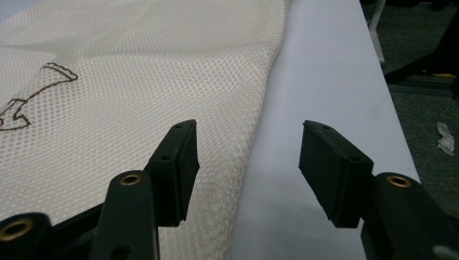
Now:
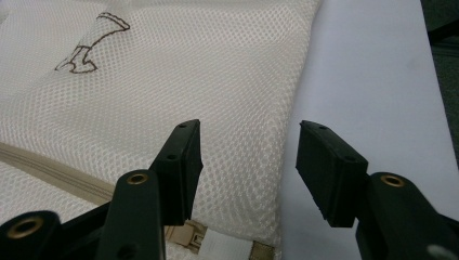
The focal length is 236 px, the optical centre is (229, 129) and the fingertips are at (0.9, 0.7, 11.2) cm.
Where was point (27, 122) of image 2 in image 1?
out of view
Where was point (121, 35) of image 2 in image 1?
[66, 86]
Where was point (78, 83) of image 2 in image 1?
[1, 143]
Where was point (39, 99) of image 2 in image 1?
out of view
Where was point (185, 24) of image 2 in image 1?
[136, 74]
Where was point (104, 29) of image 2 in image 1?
[46, 80]
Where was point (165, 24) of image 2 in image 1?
[115, 74]
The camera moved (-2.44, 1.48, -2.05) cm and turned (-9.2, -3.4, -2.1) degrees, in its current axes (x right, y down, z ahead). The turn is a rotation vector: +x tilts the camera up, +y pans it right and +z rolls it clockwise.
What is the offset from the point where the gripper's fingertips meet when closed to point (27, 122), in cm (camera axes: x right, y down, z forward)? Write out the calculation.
Same point in image 1: out of view, so can't triangulate
Depth by eye ≈ 17.6 cm
Right of the camera = (x − centre x) × depth / focal length = (27 − 229) × 17.6 / 236 = -15.1 cm
Down from the camera = (y − centre y) × depth / focal length = (122 − 129) × 17.6 / 236 = -0.5 cm
From the fingertips = (right, down, depth) − fingertips = (-15.1, -0.5, 17.6) − (0.9, 0.7, 11.2) = (-16.0, -1.2, 6.4) cm
Would closing now pinch that exact spot? no
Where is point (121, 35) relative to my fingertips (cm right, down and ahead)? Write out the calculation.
Same point in image 1: (66, 86)
Lens distortion: small
Without the rotation = (66, 86) rotated by (9.2, 3.4, 2.1) degrees = (82, 42)
Shift in x = 82 − 121 = -39 px
Pixels from centre = 82 − 229 = -147 px
Depth = (focal length × move right − pixels from centre × move ahead) / shift = (236 × (-2.44) − (-147) × (-2.05)) / (-39) = (-575.84 − 301.35) / (-39) = -877.19 / (-39) = 22.5 cm
Right of the camera = (x − centre x) × depth / focal length = (121 − 229) × 22.5 / 236 = -10.3 cm
Down from the camera = (y − centre y) × depth / focal length = (35 − 129) × 22.5 / 236 = -9.0 cm
From the fingertips = (right, down, depth) − fingertips = (-10.3, -9.0, 22.5) − (0.9, 0.7, 11.2) = (-11.2, -9.7, 11.3) cm
Would closing now pinch that exact spot? no
